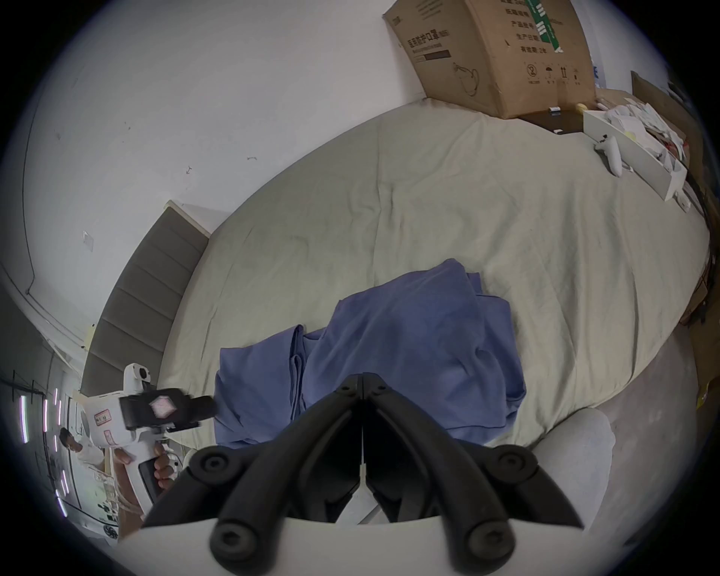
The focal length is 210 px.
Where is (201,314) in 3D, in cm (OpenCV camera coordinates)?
(-50.7, 8.3, 55.8)

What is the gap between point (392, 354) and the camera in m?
0.202

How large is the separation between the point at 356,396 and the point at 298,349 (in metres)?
0.204

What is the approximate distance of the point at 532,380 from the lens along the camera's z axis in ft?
0.469

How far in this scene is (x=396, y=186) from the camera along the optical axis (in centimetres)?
38.5

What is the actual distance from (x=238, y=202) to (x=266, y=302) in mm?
1002

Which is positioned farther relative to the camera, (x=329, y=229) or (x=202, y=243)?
(x=202, y=243)

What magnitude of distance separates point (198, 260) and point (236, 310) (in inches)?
34.99

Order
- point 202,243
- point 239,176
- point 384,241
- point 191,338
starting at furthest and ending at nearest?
1. point 202,243
2. point 239,176
3. point 191,338
4. point 384,241

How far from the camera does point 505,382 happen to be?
0.148m

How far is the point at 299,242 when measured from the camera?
1.465ft

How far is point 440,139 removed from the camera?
0.421 meters

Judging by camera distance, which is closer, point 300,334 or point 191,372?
point 300,334

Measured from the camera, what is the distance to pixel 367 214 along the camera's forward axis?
38.1 centimetres

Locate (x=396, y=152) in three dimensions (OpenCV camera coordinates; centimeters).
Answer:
(9.5, -34.8, 47.1)

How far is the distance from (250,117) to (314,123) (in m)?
0.321

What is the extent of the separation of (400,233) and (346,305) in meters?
0.141

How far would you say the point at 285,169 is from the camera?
37.45 inches

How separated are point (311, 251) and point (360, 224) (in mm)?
111

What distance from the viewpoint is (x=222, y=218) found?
3.640 ft

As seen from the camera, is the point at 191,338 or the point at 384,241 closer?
the point at 384,241

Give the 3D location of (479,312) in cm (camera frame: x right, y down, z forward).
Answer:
(11.2, 2.3, 18.0)

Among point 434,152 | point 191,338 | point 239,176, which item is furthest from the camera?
point 239,176
